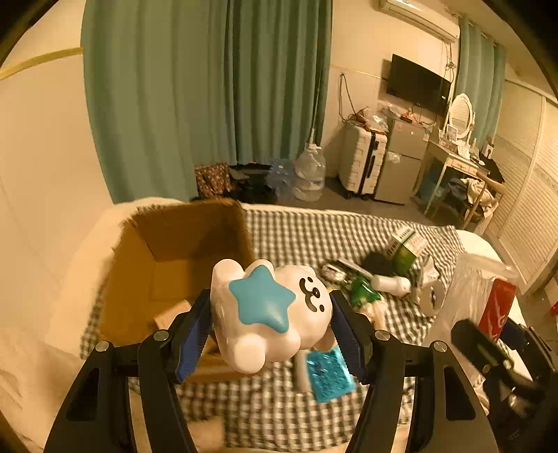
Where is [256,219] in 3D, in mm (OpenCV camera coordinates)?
(-34, -50, 543)

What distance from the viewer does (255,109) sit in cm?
171.2

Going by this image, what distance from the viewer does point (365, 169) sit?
1560mm

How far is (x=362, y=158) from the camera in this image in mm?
1496

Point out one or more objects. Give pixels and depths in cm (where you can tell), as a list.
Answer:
- dark TV [417,85]: 120.2 cm
- red pack [497,308]
- checked cloth [314,237]: 51.3 cm
- white suitcase [363,160]: 151.1 cm
- white bottle [391,283]: 38.2 cm
- shiny blue packet [328,373]: 29.2 cm

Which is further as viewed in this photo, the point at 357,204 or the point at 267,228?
the point at 357,204

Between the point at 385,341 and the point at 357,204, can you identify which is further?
the point at 357,204

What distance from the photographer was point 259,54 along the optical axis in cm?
134.3

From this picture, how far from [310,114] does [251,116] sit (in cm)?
54.2

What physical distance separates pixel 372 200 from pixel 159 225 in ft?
5.980

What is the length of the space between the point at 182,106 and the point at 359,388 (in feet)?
4.511

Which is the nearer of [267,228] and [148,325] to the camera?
[148,325]

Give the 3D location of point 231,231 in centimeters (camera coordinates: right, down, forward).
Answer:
(-7.7, -1.4, 41.8)

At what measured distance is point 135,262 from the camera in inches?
13.50

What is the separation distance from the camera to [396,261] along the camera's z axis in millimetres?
419

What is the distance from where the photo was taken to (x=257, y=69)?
4.736ft

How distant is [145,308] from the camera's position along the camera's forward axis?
349mm

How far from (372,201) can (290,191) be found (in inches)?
30.34
